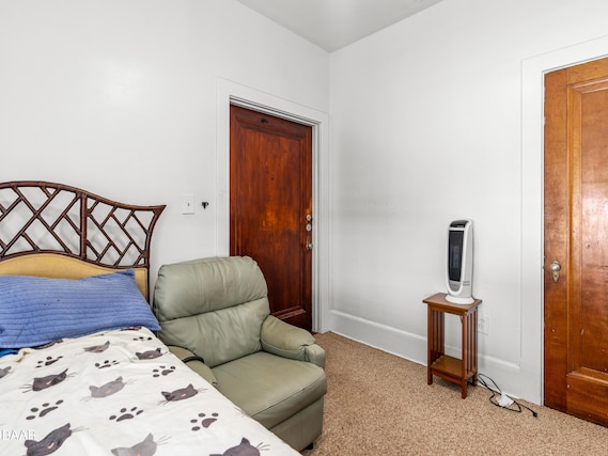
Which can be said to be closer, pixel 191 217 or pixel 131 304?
pixel 131 304

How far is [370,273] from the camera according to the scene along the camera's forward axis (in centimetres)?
298

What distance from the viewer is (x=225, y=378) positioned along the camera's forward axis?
1.61m

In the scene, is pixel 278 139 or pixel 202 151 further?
pixel 278 139

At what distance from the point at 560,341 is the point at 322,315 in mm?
1833

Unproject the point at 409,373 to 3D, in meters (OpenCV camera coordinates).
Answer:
(0.79, 1.09, 2.47)

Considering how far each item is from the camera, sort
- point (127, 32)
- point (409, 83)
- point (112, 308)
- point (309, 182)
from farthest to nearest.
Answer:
point (309, 182) > point (409, 83) > point (127, 32) > point (112, 308)

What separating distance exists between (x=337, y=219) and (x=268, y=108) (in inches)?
48.5

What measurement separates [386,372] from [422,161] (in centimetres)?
166

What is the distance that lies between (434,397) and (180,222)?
6.69 ft

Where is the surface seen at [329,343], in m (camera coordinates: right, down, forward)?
(0.23, 1.07, 3.01)

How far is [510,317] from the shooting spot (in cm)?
223

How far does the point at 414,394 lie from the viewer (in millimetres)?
2179

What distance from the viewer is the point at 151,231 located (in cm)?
193

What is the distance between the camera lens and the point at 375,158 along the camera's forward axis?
2920 mm

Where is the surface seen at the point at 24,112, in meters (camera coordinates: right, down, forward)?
(-1.40, -0.57, 1.56)

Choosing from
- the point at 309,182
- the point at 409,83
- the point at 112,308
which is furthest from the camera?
the point at 309,182

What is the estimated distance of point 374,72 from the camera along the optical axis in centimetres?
292

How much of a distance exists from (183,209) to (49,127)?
0.84 metres

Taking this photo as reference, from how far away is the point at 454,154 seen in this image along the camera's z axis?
8.10ft

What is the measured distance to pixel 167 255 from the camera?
211cm

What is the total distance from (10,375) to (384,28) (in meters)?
3.29

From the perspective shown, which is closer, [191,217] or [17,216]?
[17,216]
